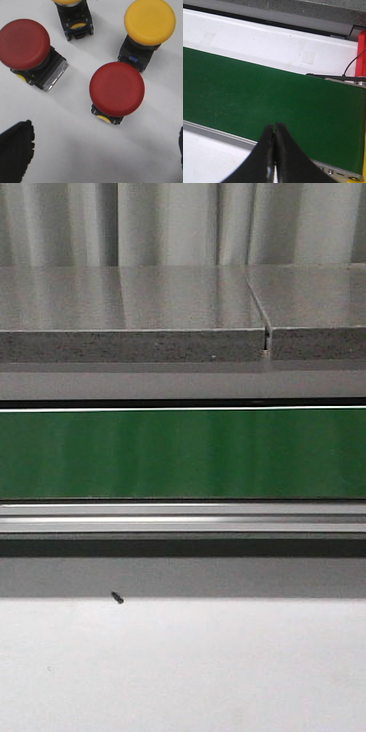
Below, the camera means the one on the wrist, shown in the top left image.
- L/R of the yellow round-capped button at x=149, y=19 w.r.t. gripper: Right.
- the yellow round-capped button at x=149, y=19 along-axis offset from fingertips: 7.3 centimeters.
